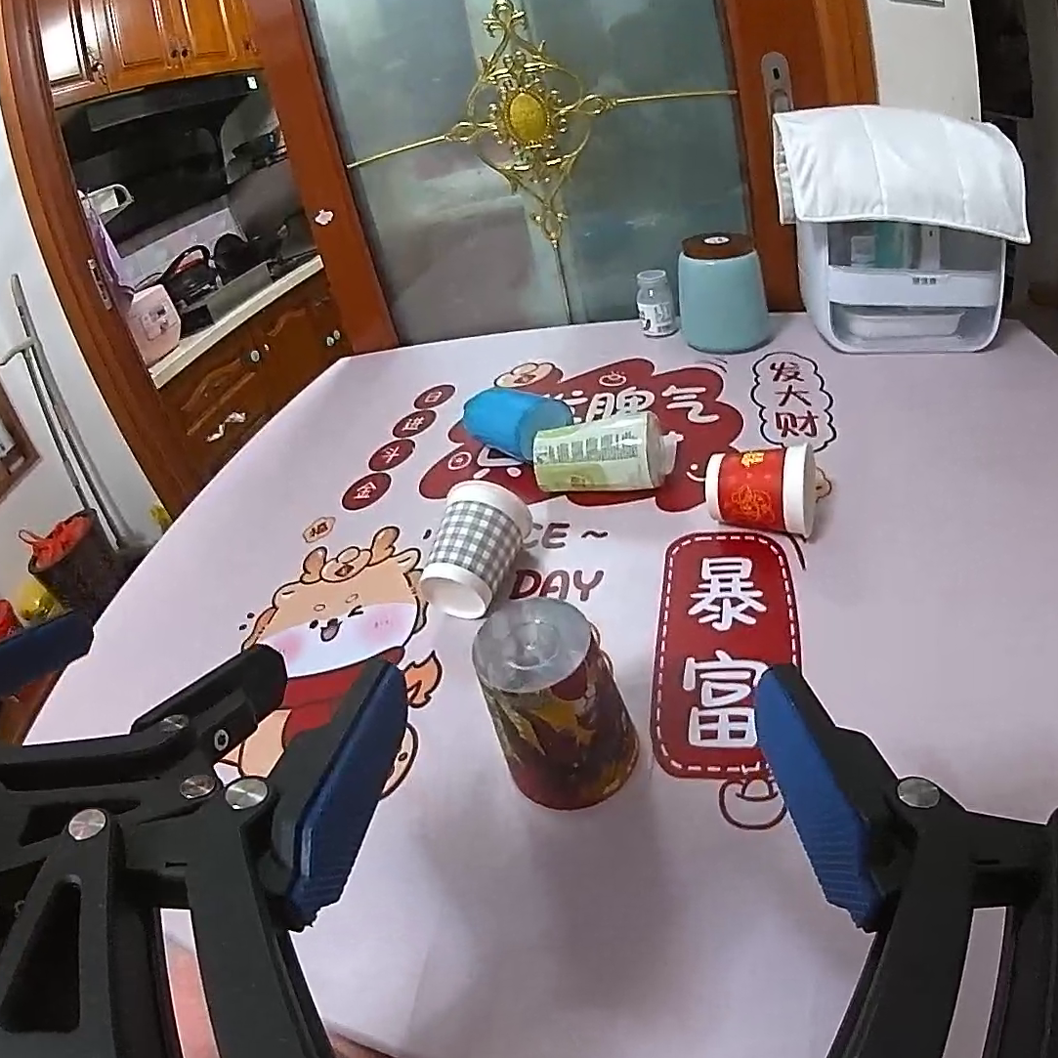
By true physical size, the smaller of the grey checked paper cup at (486, 525) and the teal canister is the grey checked paper cup.
the teal canister is the destination; in depth from the camera, the grey checked paper cup at (486, 525) goes farther
The horizontal direction the grey checked paper cup at (486, 525) must move in the image to reach the small red-and-white cup at (768, 489) is right.
To reach the grey checked paper cup at (486, 525), the teal canister would have to move horizontally in the image, toward the left.
In this shot, the vertical image direction of the teal canister with respect to the small red-and-white cup at (768, 489) is up.
